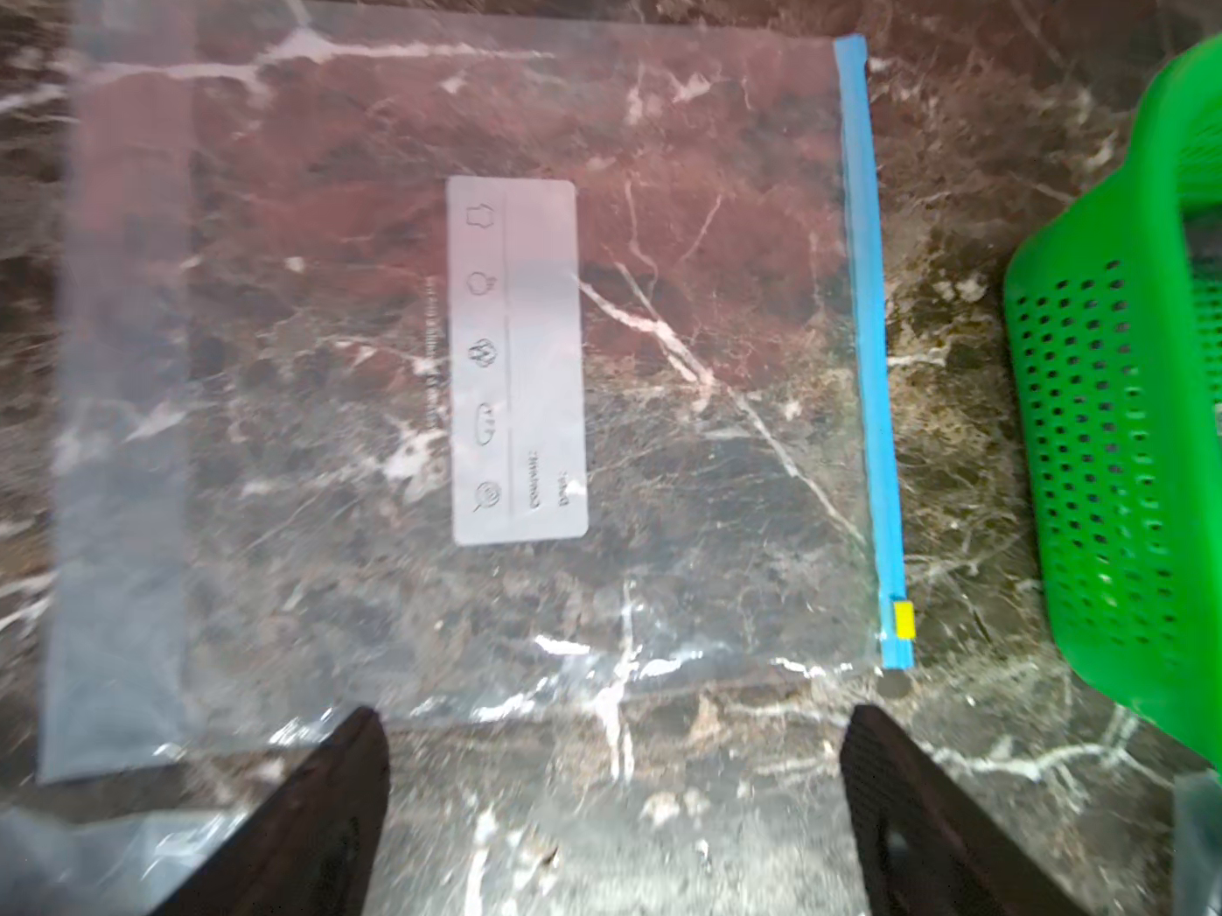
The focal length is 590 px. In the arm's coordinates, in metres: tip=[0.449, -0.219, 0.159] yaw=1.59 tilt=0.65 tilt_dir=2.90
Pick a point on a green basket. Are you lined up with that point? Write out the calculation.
Green basket: pixel (1183, 556)
Spot straight below the gripper: (543, 597)
Gap right in the picture ≈ 0.190 m
Gap up in the picture ≈ 0.018 m
Picture right, in the arm's axes = (cos(yaw), sin(yaw)) = (cos(1.59), sin(1.59)) = (-0.019, 1.000)
Picture up, in the arm's axes = (-sin(yaw), cos(yaw)) = (-1.000, -0.019)
Move = gap right × picture right + gap up × picture up = 0.190 × (-0.019, 1.000) + 0.018 × (-1.000, -0.019) = (-0.022, 0.190) m
New position = tip + move = (0.449, -0.219) + (-0.022, 0.190) = (0.427, -0.029) m
Distance to move = √((-0.022)² + 0.190²) = 0.191 m
Lined up (within 0.02 m)? 0.191 ≥ 0.02, so no
